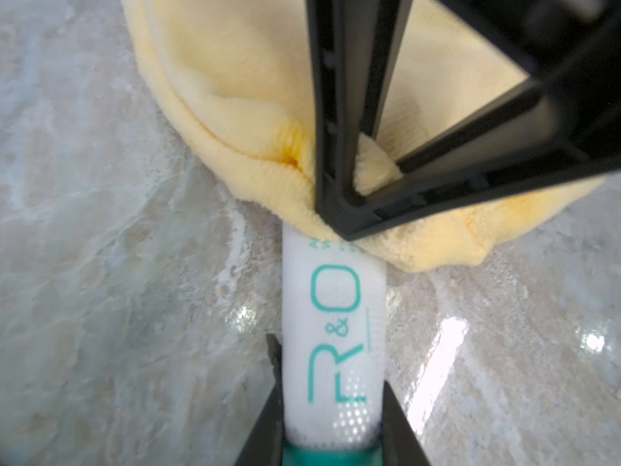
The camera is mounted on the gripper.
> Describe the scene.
A black gripper is pinching a pale yellow cloth above a grey, marbled surface. Below the cloth is a white tube-like container with teal lettering and a teal end. More dark gripper parts show at the bottom edge.
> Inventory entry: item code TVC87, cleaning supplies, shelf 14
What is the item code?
The item code is TVC87.
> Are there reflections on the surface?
Yes, bright glare spots show on the shiny surface, mostly on the right.
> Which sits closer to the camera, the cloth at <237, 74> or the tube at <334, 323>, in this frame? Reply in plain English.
The tube, I think.
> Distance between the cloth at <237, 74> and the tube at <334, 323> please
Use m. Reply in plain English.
About 0.086m.
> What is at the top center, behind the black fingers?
A pale yellow cloth
